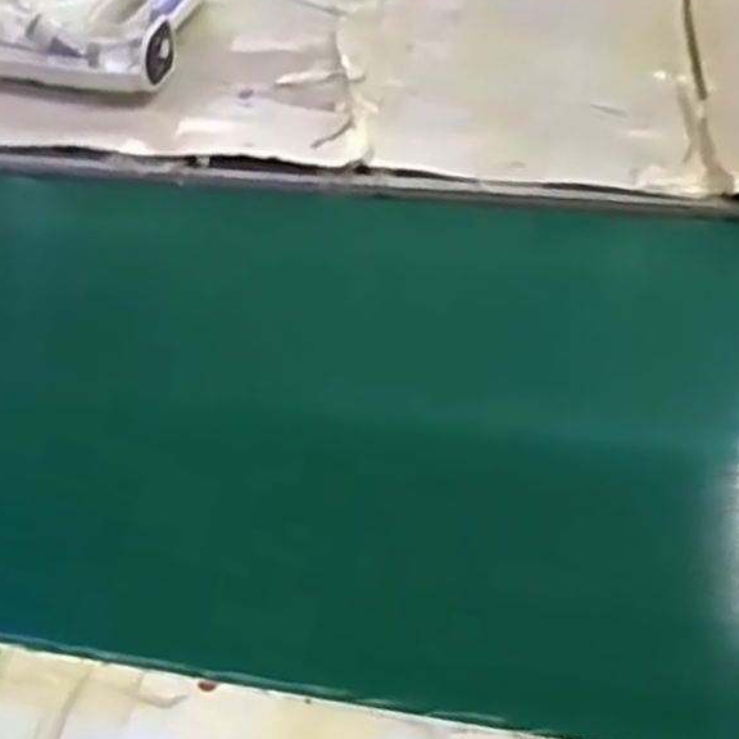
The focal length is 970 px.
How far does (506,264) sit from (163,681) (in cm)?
44.0

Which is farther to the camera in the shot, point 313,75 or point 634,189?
point 313,75

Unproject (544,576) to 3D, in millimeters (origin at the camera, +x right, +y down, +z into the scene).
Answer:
(134, 165, 786)

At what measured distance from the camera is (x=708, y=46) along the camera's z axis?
2.937 ft

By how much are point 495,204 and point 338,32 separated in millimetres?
263

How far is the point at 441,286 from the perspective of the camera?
0.772 m

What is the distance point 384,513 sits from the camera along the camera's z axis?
0.791 metres

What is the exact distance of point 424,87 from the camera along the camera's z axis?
0.852 meters

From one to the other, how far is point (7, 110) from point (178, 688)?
577mm

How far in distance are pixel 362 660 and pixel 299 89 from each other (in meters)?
0.481

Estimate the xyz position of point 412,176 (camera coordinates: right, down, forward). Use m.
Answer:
(0.027, -0.140, 0.749)

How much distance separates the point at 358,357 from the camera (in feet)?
2.544

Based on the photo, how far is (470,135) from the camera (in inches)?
31.16

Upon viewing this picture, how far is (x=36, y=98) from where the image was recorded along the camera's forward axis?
0.840m

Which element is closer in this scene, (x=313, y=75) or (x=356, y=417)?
(x=356, y=417)

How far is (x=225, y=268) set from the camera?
74.0 centimetres

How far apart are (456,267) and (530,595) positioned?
0.868ft

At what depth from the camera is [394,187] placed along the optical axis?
0.745 meters

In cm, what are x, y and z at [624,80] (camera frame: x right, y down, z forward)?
(19.7, -22.9, 85.4)

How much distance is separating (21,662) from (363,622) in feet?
1.243
